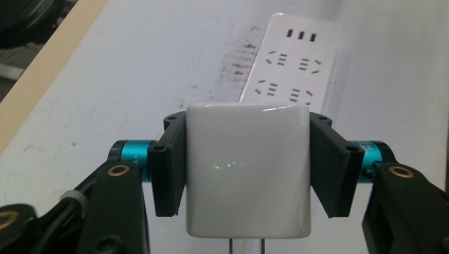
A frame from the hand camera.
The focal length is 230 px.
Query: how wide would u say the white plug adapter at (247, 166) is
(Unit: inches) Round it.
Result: 2 inches
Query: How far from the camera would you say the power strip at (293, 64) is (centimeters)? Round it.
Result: 26 centimeters
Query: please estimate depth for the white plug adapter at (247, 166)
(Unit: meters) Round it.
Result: 0.09 meters
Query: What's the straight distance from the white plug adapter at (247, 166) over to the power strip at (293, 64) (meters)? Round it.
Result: 0.21 meters
